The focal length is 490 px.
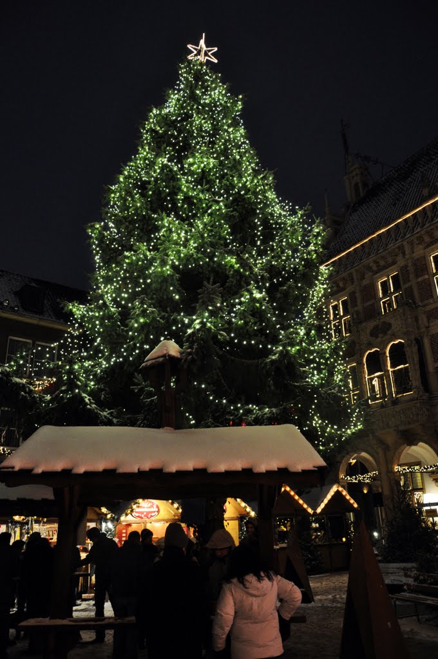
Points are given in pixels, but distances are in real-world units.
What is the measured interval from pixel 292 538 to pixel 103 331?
687 cm

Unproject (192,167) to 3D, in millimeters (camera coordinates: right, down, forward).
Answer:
(-762, -4616, 14086)

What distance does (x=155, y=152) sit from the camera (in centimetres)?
1538

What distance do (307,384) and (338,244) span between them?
1938cm

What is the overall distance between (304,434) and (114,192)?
353 inches

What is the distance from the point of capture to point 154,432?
6031mm

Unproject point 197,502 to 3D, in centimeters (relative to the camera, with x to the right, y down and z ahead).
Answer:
(-49, 397, 1130)

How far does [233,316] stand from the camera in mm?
13094

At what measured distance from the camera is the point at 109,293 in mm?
13453

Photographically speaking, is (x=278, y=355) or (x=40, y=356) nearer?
(x=278, y=355)

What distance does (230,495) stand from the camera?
7.43 metres

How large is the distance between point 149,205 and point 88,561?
9725 millimetres

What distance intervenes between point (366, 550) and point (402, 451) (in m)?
18.5

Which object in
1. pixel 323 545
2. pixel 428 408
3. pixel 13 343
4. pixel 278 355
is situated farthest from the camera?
pixel 13 343

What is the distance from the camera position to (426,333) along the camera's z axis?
22312mm

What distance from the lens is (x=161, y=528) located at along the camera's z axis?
548 inches

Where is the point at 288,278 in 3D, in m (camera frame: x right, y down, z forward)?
(2.03, -1.50, 14.52)

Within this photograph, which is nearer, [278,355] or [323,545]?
[278,355]

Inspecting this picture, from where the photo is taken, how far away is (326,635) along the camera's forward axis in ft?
27.4

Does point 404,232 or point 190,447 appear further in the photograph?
point 404,232

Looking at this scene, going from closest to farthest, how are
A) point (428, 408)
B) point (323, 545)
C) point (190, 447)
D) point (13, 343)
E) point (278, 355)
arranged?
point (190, 447), point (278, 355), point (323, 545), point (428, 408), point (13, 343)

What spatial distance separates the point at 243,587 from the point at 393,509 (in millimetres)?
11394

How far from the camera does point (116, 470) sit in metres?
5.33
